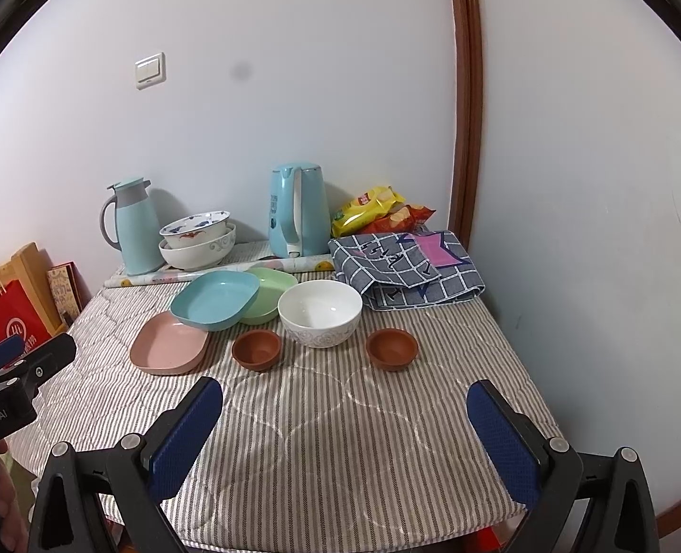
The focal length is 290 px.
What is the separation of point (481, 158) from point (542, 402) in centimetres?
58.2

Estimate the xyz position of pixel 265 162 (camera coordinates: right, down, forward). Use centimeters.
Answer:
(-18.6, -28.4, 66.9)

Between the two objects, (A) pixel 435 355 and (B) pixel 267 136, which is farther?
(B) pixel 267 136

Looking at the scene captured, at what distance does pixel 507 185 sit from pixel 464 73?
30.9cm

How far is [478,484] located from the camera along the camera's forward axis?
22.7 centimetres

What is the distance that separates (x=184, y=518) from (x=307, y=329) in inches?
11.06

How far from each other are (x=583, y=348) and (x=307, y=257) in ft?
1.814

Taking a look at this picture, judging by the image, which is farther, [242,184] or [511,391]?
[242,184]

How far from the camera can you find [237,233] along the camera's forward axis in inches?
29.53

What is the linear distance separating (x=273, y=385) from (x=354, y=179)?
1.784 feet

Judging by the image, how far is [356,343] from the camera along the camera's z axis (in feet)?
1.397

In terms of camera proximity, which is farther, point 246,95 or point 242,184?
point 242,184

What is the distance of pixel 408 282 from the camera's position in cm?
50.8

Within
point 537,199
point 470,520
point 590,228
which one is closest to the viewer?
point 470,520

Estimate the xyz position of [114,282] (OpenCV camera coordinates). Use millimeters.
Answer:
(-570, 4, 574)

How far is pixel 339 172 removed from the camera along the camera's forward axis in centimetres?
70.2

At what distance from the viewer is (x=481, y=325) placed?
0.451 meters

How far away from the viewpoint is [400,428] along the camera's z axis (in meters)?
0.300

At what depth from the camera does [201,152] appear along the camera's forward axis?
0.630 metres

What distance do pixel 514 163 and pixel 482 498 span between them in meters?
0.602

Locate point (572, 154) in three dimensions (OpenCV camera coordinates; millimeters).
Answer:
(376, -210, 336)

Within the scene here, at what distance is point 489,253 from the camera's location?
26.01 inches

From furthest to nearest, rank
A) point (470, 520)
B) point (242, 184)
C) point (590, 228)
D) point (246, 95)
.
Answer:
point (242, 184), point (246, 95), point (590, 228), point (470, 520)
